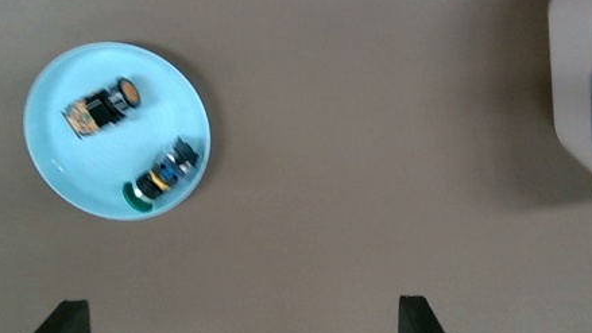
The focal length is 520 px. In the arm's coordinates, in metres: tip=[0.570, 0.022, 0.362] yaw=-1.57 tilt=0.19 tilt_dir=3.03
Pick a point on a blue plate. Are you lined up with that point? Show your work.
Blue plate: pixel (89, 170)
Where the gripper would land: (277, 70)
Error right in the image ≈ -0.201 m
Error up in the image ≈ -0.104 m
Image right, in the arm's axes = (cos(yaw), sin(yaw)) = (cos(-1.57), sin(-1.57)) = (0.001, -1.000)
Image up, in the arm's axes = (-sin(yaw), cos(yaw)) = (1.000, 0.001)
Move = error right × image right + error up × image up = -0.201 × (0.001, -1.000) + (-0.104) × (1.000, 0.001) = (-0.104, 0.201) m
Target = tip + move = (0.570, 0.022) + (-0.104, 0.201) = (0.466, 0.223) m
Distance to move = √((-0.104)² + 0.201²) = 0.226 m
Lined up (within 0.02 m)? 0.226 ≥ 0.02, so no
